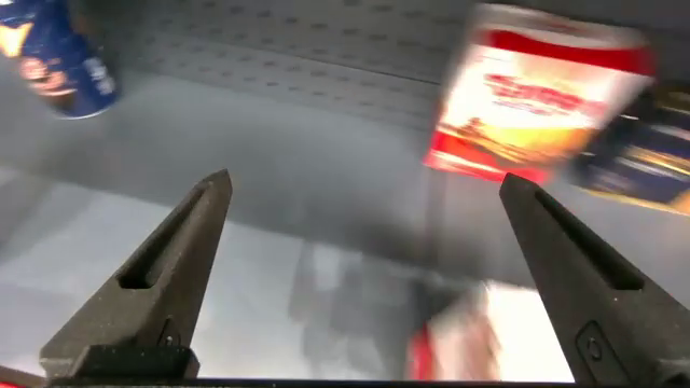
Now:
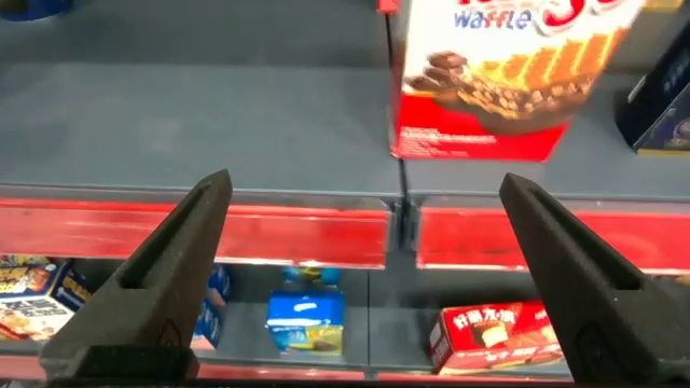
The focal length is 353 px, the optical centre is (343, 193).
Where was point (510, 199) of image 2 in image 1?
on the gripper
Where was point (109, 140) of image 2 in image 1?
hidden
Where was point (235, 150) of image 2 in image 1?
[260, 366]
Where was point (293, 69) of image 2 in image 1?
[329, 252]
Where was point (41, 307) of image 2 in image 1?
hidden
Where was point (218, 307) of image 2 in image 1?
hidden
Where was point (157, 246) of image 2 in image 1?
on the gripper
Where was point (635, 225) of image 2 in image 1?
out of view
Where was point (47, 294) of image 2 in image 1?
hidden
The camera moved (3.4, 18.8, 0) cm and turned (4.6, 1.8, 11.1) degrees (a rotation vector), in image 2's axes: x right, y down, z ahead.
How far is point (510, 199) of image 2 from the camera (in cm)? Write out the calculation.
In image 1: it moves with the camera, so can't triangulate
Estimated depth ~ 11.9 cm
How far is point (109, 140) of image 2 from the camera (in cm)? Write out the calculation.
In image 1: hidden, so can't triangulate
Estimated depth ~ 25.1 cm
